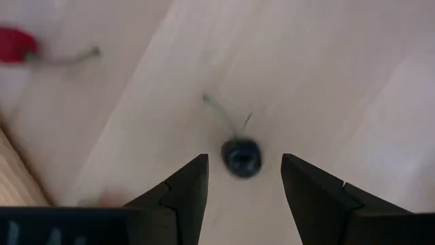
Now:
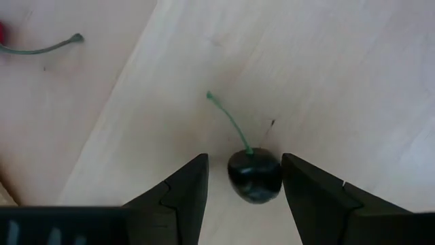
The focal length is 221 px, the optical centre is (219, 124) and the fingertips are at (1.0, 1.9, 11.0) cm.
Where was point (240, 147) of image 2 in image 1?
[228, 136]
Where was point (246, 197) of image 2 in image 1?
[235, 175]
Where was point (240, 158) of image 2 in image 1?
[228, 143]
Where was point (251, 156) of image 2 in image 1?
[237, 141]
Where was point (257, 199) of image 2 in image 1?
[244, 176]
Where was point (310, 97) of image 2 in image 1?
[282, 92]
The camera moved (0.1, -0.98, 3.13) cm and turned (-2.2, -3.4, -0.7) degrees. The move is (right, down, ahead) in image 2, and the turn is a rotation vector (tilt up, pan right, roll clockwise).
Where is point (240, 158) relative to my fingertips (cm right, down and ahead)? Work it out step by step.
Same point in image 1: (228, 143)
Lens distortion: small
Corrected for the turn = (228, 143) rotated by (2.2, 3.4, 0.7) degrees = (241, 135)
Disparity in y = 135 − 158 = -23 px
Pixels from centre = 135 − 124 = 11 px
Depth = (focal length × move down − pixels from centre × move ahead) ÷ disparity = (221 × (-0.98) − 11 × 3.13) ÷ (-23) = (-216.58 − 34.43) ÷ (-23) = -251.01 ÷ (-23) = 10.9 cm
Right of the camera = (x − centre x) × depth ÷ focal length = (240 − 219) × 10.9 ÷ 221 = 1.0 cm
Down from the camera = (y − centre y) × depth ÷ focal length = (158 − 124) × 10.9 ÷ 221 = 1.7 cm
Offset = (right, down, depth) − fingertips = (1.0, 1.7, 10.9) − (1.0, 1.9, 11.0) = (0.0, -0.2, -0.1) cm
Between the fingers? yes
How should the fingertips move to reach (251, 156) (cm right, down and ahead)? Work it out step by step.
Same point in image 1: (237, 141)
Lens distortion: small
Corrected for the turn = (237, 141) rotated by (2.2, 3.4, 0.7) degrees = (250, 133)
Disparity in y = 133 − 156 = -23 px
Pixels from centre = 133 − 124 = 9 px
Depth = (focal length × move down − pixels from centre × move ahead) ÷ disparity = (221 × (-0.98) − 9 × 3.13) ÷ (-23) = (-216.58 − 28.17) ÷ (-23) = -244.75 ÷ (-23) = 10.6 cm
Right of the camera = (x − centre x) × depth ÷ focal length = (251 − 219) × 10.6 ÷ 221 = 1.5 cm
Down from the camera = (y − centre y) × depth ÷ focal length = (156 − 124) × 10.6 ÷ 221 = 1.5 cm
Offset = (right, down, depth) − fingertips = (1.5, 1.5, 10.6) − (1.0, 1.9, 11.0) = (0.5, -0.4, -0.4) cm
Between the fingers? yes
